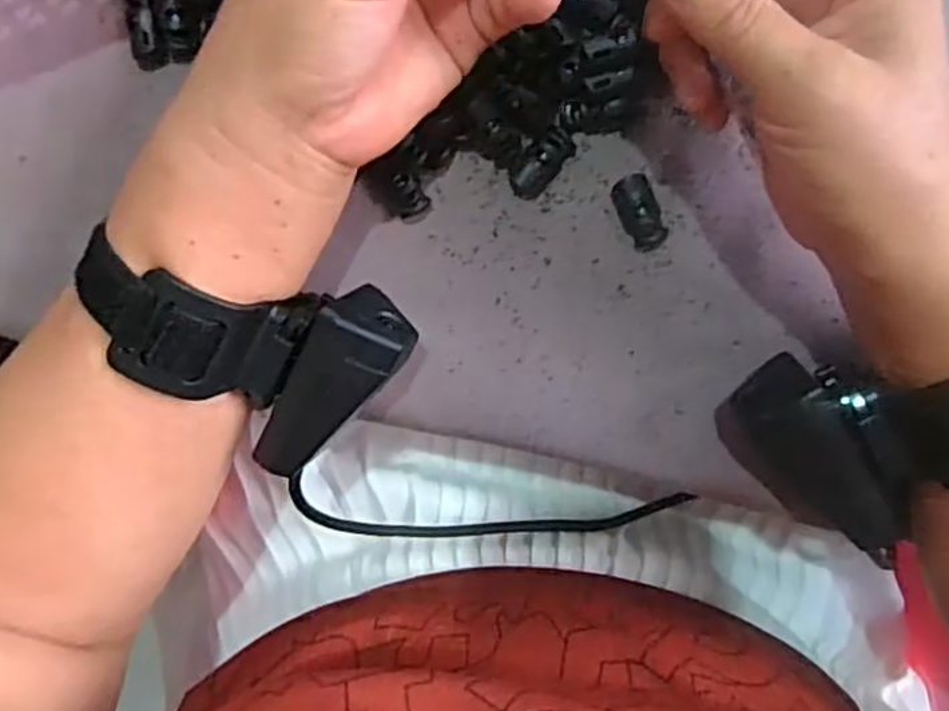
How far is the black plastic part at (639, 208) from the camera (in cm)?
30.9
